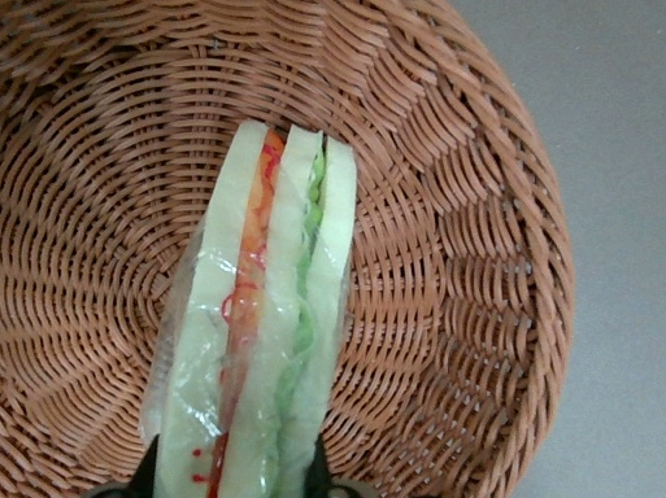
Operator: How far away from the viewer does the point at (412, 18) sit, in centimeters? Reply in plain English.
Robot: Seen from the camera, the point at (412, 18) lies at a depth of 15.9 centimeters.
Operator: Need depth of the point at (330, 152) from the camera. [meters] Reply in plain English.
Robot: Relative to the camera, the point at (330, 152) sits at a depth of 0.171 meters.
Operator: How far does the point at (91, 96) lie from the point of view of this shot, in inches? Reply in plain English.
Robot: The point at (91, 96) appears at a camera distance of 7.8 inches.
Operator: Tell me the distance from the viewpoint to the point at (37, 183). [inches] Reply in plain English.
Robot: The camera sees the point at (37, 183) at a depth of 8.0 inches.
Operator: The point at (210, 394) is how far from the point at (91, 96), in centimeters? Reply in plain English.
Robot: The straight-line distance between the point at (91, 96) and the point at (210, 394) is 13.4 centimeters.
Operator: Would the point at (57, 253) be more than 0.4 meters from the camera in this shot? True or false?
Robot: False.
